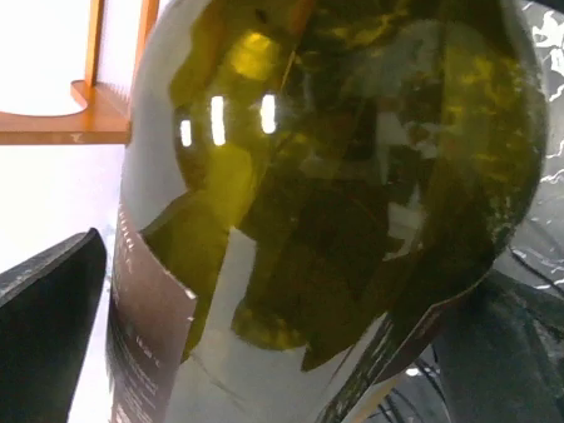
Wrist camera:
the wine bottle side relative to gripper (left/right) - Right.
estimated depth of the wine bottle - 0.07m.
